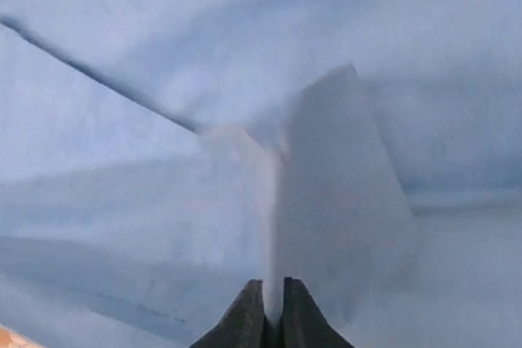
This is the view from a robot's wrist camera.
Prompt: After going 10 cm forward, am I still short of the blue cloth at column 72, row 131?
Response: yes

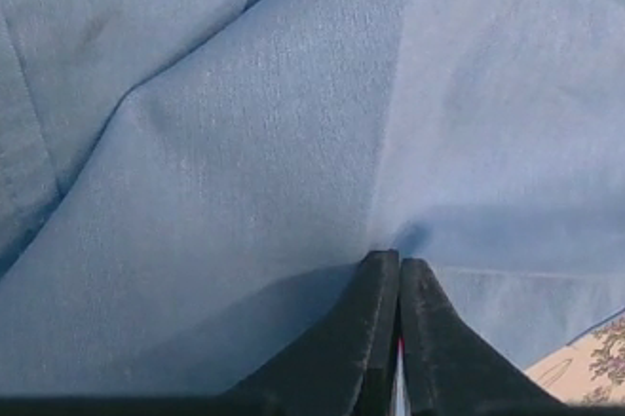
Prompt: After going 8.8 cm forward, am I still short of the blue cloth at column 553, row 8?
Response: no

